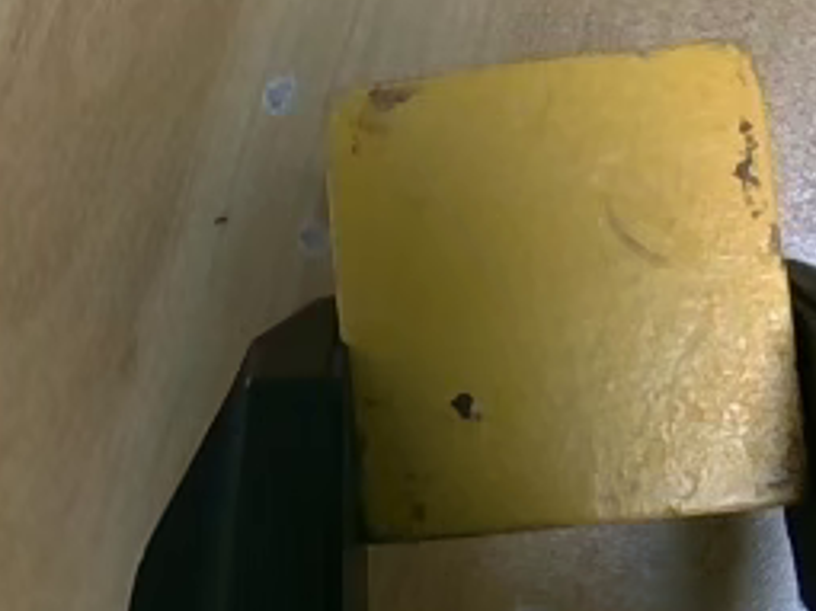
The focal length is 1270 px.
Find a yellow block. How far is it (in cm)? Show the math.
Location: (574, 302)
Opposite edges: (537, 63), (588, 521)
Size in pixels = √((588 − 537)² + (521 − 63)²) = 461 px
Physical size ≈ 4.0 cm
Distance = focal length × physical size ÷ size in pixels = 1270 × 4.0 ÷ 461 = 11.0 cm
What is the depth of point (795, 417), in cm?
10.6
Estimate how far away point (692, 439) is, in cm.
10.7
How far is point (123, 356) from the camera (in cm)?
15.0
